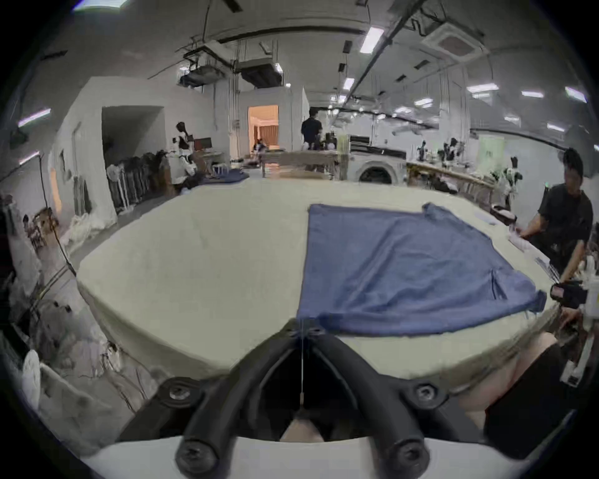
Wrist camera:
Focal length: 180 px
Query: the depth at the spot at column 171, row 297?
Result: 24 cm
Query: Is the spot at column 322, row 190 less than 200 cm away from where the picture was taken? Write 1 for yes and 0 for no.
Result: 1
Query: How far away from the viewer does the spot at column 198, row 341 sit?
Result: 19 cm
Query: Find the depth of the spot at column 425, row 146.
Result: 490 cm
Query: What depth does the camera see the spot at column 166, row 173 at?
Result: 352 cm
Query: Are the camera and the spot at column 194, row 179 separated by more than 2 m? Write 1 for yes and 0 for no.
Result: 1
